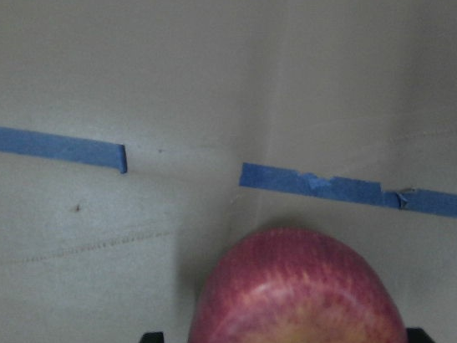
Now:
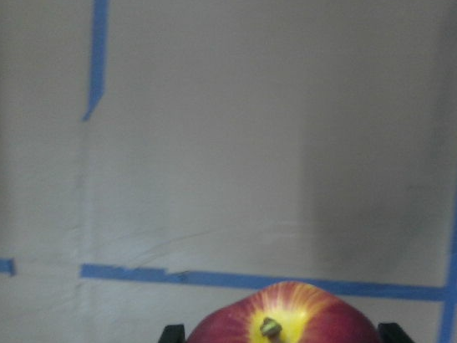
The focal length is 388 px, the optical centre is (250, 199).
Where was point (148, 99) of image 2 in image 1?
out of view
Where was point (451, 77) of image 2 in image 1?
out of view
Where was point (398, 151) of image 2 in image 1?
out of view
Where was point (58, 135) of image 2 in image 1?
out of view
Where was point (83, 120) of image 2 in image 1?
out of view
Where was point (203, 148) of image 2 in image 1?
out of view
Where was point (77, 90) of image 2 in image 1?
out of view
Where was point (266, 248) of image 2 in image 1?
out of view
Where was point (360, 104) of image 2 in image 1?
out of view
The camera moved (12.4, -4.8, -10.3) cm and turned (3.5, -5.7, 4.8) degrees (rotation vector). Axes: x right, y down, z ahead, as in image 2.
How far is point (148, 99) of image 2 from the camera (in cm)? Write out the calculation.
In image 1: out of view, so can't triangulate
Depth by eye ~ 24.8 cm
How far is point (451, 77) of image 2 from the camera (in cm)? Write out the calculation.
In image 1: out of view, so can't triangulate
Depth by eye ~ 23.8 cm
